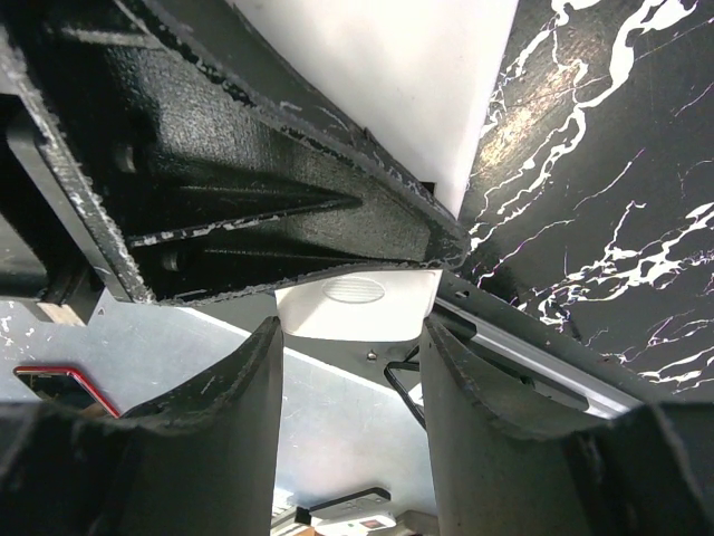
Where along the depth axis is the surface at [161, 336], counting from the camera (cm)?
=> 42.6 cm
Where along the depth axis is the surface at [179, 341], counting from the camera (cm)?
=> 42.9 cm
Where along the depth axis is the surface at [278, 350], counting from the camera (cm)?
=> 12.8 cm
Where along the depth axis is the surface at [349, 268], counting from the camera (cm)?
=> 11.4 cm
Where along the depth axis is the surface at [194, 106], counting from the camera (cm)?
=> 8.0 cm
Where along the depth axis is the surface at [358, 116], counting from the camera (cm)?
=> 8.9 cm
